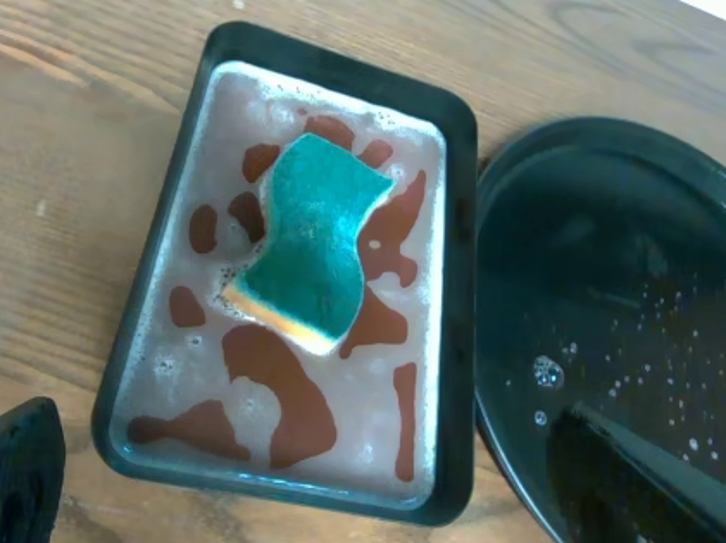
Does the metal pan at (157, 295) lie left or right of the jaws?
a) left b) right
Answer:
a) left
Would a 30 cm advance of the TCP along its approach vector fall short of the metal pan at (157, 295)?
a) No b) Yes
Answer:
a) No
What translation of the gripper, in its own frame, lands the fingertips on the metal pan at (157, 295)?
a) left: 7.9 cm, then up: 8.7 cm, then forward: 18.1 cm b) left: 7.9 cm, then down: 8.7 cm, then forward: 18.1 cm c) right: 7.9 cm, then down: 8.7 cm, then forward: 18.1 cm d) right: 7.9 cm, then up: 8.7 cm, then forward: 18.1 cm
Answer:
b) left: 7.9 cm, then down: 8.7 cm, then forward: 18.1 cm
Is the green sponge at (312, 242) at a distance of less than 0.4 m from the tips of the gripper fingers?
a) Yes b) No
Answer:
a) Yes
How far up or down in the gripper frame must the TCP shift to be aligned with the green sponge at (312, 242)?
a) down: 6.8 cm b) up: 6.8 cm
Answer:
a) down: 6.8 cm
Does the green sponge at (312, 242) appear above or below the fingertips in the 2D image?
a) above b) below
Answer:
a) above
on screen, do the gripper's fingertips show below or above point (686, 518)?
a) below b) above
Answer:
b) above
